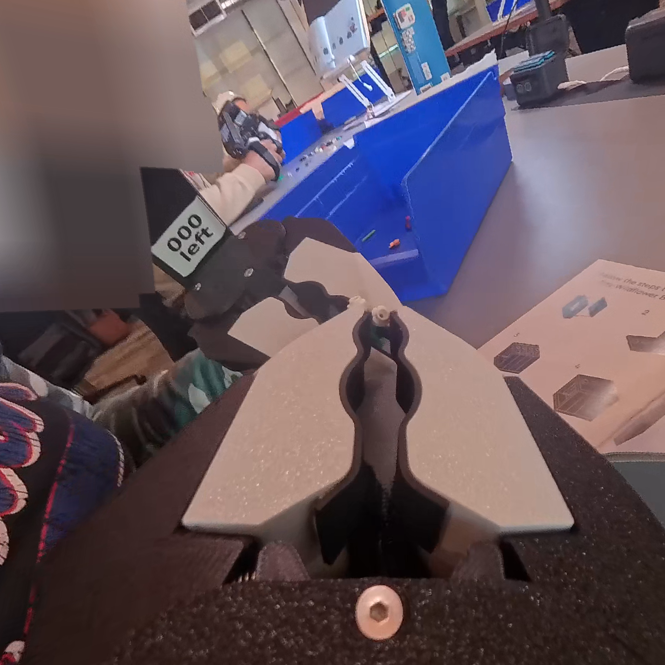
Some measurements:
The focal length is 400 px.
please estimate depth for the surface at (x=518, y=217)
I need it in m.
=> 0.352 meters.
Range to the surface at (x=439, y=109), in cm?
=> 47.3 centimeters.
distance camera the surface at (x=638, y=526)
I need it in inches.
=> 2.3 inches.
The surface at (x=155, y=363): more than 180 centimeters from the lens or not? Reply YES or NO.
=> YES.
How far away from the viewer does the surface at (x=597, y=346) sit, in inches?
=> 7.7 inches.
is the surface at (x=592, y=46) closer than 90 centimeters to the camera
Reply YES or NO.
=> NO.
